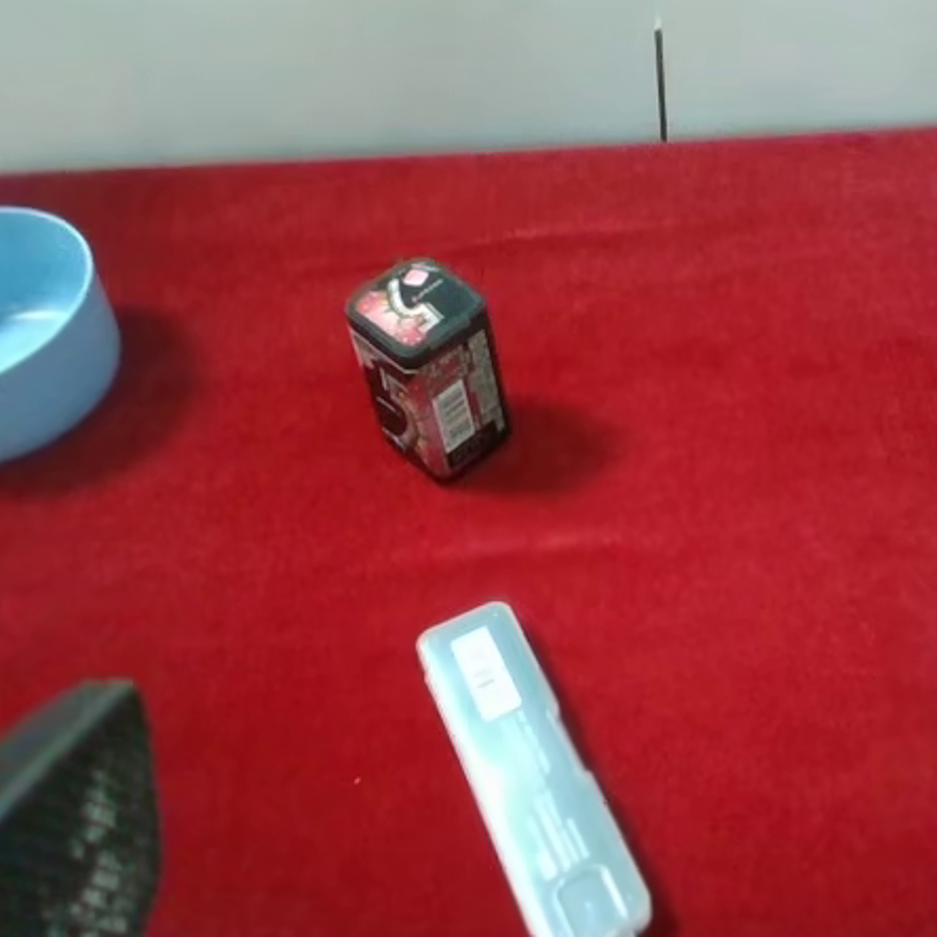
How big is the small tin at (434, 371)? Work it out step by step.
Actual span: about 8.3 cm
Edges: (398, 265), (467, 464)
Apparent span = sqrt((467 - 398)^2 + (464 - 265)^2) = 211 px
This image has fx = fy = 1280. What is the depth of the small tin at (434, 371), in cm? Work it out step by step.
Distance = focal length * actual span / apparent span = 1280 * 8.3 / 211 = 50.4 cm
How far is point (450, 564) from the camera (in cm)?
49.1
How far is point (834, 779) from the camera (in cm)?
42.8
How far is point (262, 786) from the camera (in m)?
0.437
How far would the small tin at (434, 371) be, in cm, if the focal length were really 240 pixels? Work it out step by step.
Distance = focal length * actual span / apparent span = 240 * 8.3 / 211 = 9.4 cm
